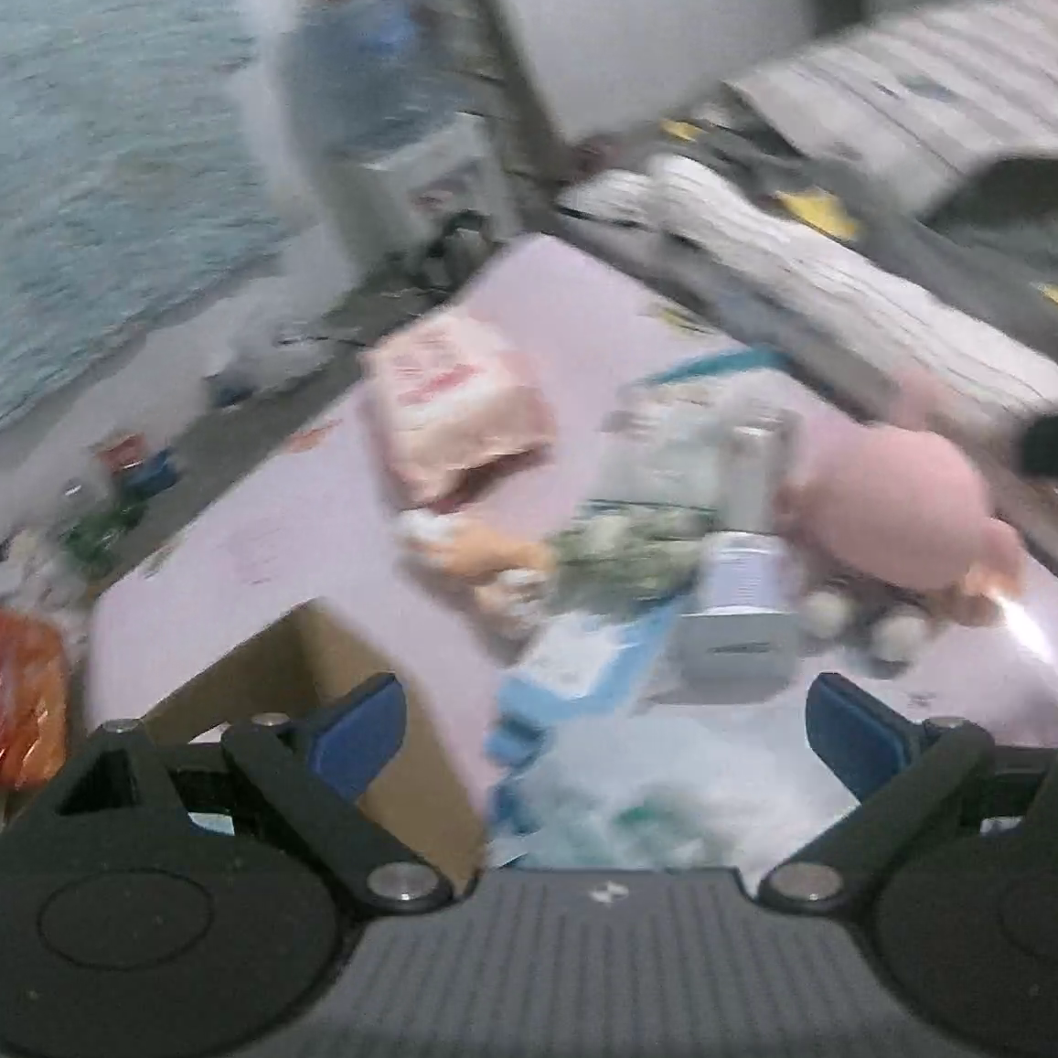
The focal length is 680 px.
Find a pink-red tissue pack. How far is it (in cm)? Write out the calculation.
Pixel: (454, 393)
Edges: (378, 440), (525, 363)
Apparent size = √((525 − 378)² + (440 − 363)²) = 166 px
Physical size ≈ 12.1 cm
Depth = focal length × physical size / apparent size = 680 × 12.1 / 166 = 49.6 cm
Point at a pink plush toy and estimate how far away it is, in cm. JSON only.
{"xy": [903, 494], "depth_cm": 31.2}
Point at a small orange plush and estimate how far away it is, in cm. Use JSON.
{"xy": [491, 558], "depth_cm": 39.2}
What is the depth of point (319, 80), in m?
1.241
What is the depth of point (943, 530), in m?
0.304
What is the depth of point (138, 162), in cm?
108.5
